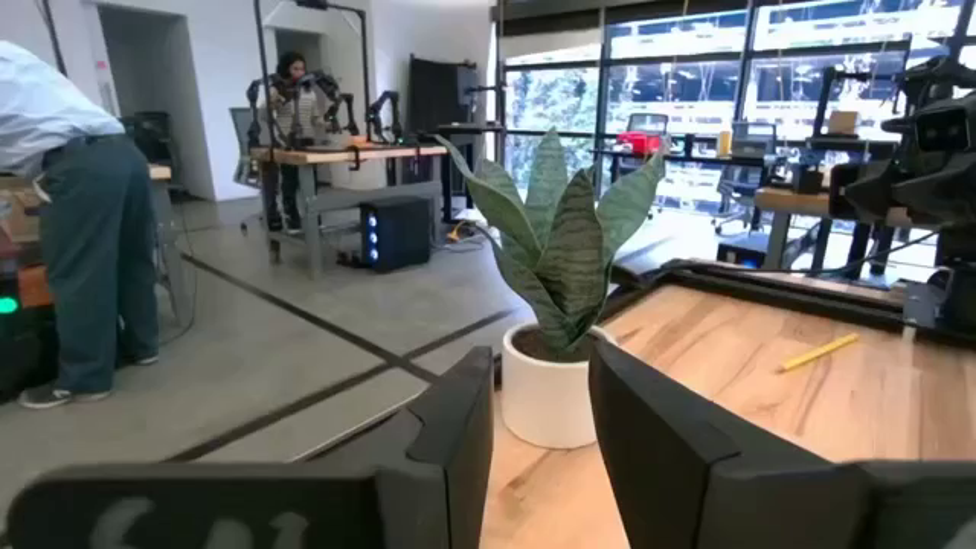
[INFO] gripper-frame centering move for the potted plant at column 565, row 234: right by 1.4 in and down by 1.0 in
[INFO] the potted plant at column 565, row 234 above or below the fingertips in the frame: above
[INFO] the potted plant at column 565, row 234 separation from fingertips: 8.6 in
